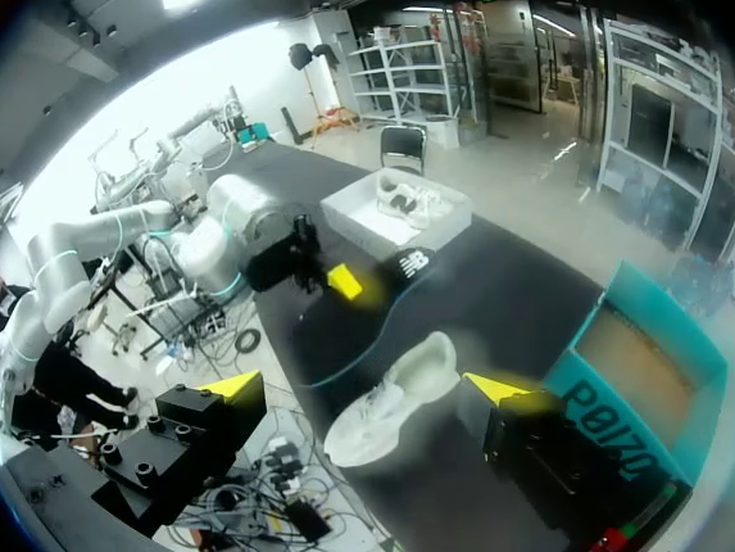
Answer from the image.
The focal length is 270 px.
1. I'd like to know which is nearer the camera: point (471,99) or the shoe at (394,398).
the shoe at (394,398)
